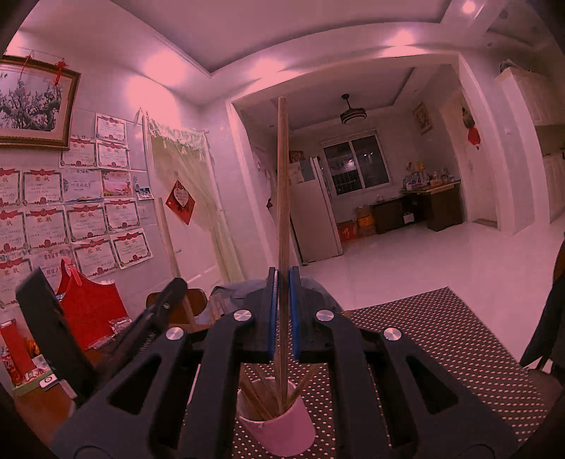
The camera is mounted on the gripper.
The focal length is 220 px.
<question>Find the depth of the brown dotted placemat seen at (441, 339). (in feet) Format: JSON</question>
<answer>{"value_ft": 0.9}</answer>
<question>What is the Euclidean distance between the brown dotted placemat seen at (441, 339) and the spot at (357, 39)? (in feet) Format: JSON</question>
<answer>{"value_ft": 8.3}</answer>
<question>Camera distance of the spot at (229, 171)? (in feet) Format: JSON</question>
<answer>{"value_ft": 7.5}</answer>
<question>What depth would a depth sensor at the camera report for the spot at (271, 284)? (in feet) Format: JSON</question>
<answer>{"value_ft": 0.3}</answer>
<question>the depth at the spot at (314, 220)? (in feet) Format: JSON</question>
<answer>{"value_ft": 11.9}</answer>
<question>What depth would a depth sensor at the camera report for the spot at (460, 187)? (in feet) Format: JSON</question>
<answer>{"value_ft": 8.6}</answer>
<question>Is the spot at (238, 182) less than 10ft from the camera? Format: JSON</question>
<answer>{"value": true}</answer>
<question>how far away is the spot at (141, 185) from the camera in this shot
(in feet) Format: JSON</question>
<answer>{"value_ft": 4.2}</answer>
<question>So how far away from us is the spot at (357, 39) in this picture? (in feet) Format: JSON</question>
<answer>{"value_ft": 5.3}</answer>
